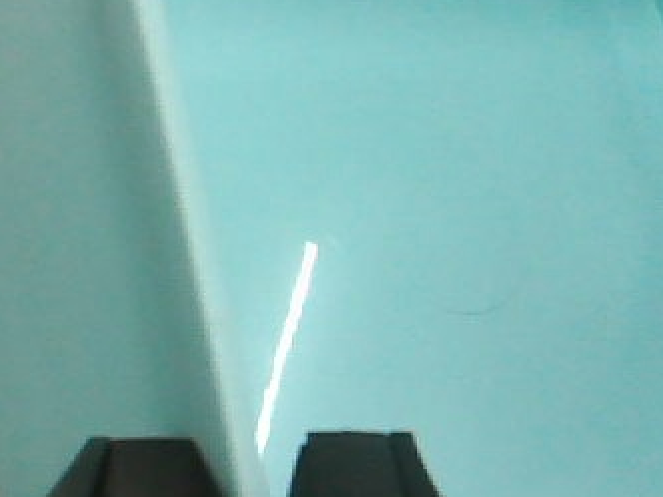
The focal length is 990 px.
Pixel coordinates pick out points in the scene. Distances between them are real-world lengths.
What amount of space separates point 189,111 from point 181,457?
5.65 inches

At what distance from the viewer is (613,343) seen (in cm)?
30.0

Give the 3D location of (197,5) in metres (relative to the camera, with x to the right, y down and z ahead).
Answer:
(-0.034, -0.061, 0.245)

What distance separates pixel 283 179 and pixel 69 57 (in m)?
0.118

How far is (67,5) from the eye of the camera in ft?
0.424

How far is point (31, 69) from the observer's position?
5.64 inches

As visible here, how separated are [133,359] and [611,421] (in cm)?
19.8

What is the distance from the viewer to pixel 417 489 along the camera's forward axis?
96 mm

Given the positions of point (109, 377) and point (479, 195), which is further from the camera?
point (479, 195)

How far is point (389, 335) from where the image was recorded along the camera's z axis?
25.3 cm

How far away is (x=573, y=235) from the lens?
303mm

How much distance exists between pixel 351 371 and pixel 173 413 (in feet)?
0.432

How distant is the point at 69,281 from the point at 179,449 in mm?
44

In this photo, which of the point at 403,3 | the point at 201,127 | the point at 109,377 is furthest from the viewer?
the point at 403,3

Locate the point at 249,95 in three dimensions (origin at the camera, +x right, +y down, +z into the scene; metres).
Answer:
(-0.021, -0.039, 0.247)

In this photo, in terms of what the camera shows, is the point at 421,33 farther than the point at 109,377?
Yes

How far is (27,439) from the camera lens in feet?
0.526

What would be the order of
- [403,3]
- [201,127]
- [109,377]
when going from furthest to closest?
1. [403,3]
2. [201,127]
3. [109,377]

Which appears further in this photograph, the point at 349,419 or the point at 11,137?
the point at 349,419

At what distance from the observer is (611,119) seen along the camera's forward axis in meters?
0.329

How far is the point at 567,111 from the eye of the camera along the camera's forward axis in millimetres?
319

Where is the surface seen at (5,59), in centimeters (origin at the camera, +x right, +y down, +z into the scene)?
(-5.2, -3.0, 15.2)

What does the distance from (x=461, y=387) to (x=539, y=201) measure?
0.222 feet
